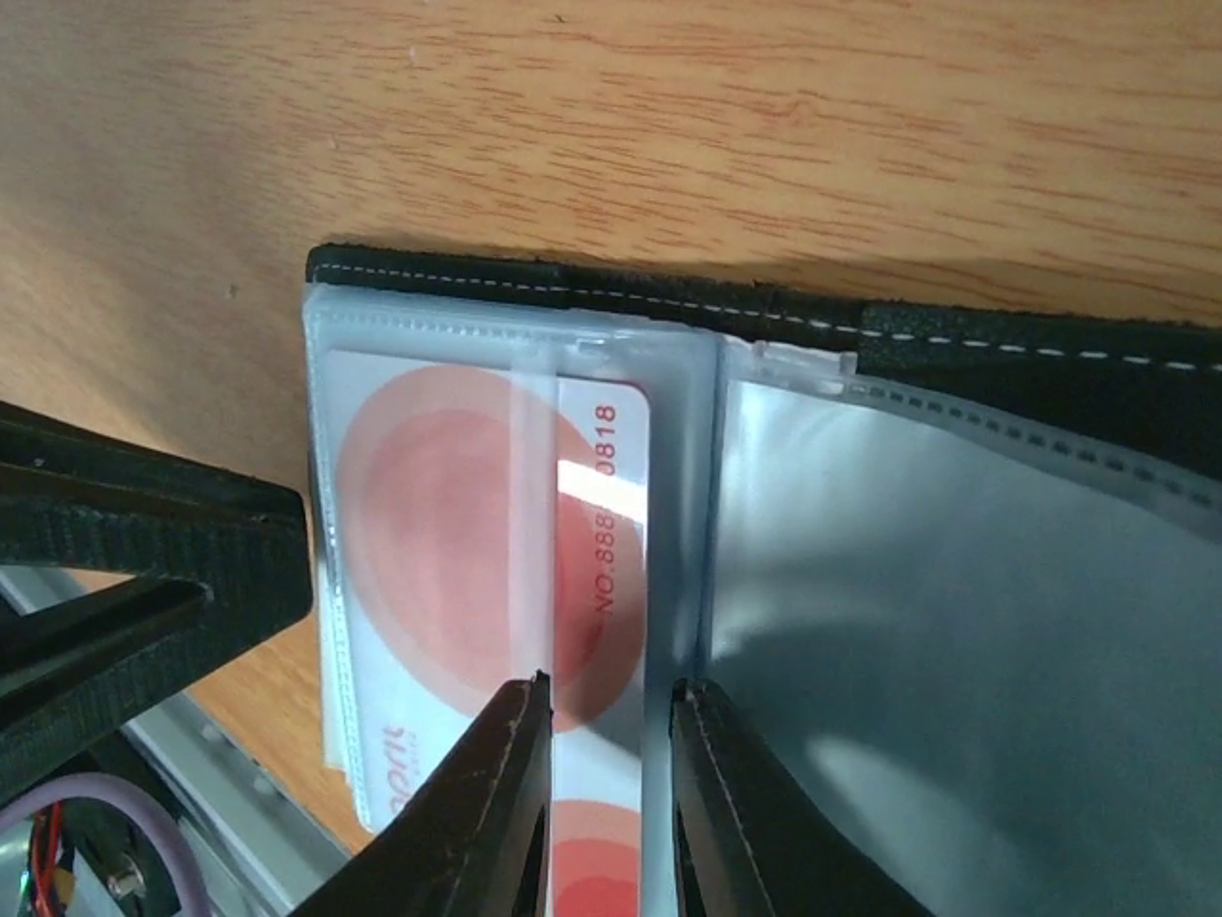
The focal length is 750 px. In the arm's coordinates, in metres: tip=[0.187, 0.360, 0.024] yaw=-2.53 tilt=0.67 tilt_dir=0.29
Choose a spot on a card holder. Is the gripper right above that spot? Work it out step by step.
Card holder: pixel (927, 526)
Going straight down, the gripper lands at: (613, 716)
Offset right in the picture ~ 0.034 m
Offset up in the picture ~ 0.031 m
Picture right, in the arm's axes = (cos(yaw), sin(yaw)) = (cos(-2.53), sin(-2.53)) = (-0.819, -0.574)
Picture up, in the arm's axes = (-sin(yaw), cos(yaw)) = (0.574, -0.819)
Move = offset right * picture right + offset up * picture up = 0.034 * (-0.819, -0.574) + 0.031 * (0.574, -0.819) = (-0.010, -0.045) m
Target = tip + move = (0.187, 0.360) + (-0.010, -0.045) = (0.177, 0.315) m
Length of the move = sqrt((-0.010)**2 + (-0.045)**2) = 0.046 m
Lined up (within 0.02 m)? 0.046 >= 0.02, so no
